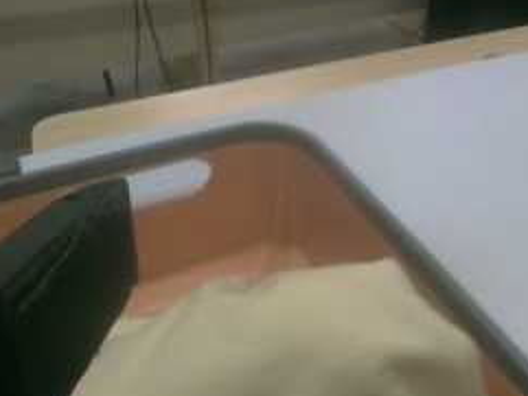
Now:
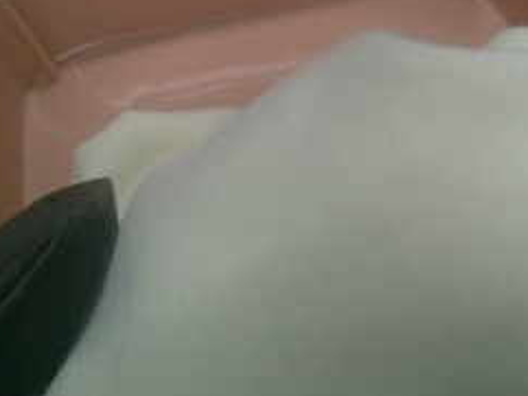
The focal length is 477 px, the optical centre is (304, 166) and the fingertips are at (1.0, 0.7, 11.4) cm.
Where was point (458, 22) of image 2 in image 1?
[280, 265]
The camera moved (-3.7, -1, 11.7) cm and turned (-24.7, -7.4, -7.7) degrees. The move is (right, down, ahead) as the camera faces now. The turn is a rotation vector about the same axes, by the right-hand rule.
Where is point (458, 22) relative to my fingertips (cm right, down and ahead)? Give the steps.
Match in image 1: (280, 265)
Lens distortion: small
With the camera's turn undone = (280, 265) rotated by (24.7, 7.4, 7.7) degrees = (343, 57)
Parallax in x = 343 − 458 = -115 px
Pixels from centre = 343 − 304 = 39 px
Depth = (focal length × move right − pixels from centre × move ahead) ÷ parallax = (477 × (-3.7) − 39 × 11.7) ÷ (-115) = (-1764.9 − 456.3) ÷ (-115) = -2221.2 ÷ (-115) = 19.3 cm
Right of the camera = (x − centre x) × depth ÷ focal length = (458 − 304) × 19.3 ÷ 477 = 6.2 cm
Down from the camera = (y − centre y) × depth ÷ focal length = (22 − 166) × 19.3 ÷ 477 = -5.8 cm
From the fingertips = (right, down, depth) − fingertips = (6.2, -5.8, 19.3) − (1.0, 0.7, 11.4) = (5.2, -6.5, 7.9) cm
Is that point where the fingertips would close? no
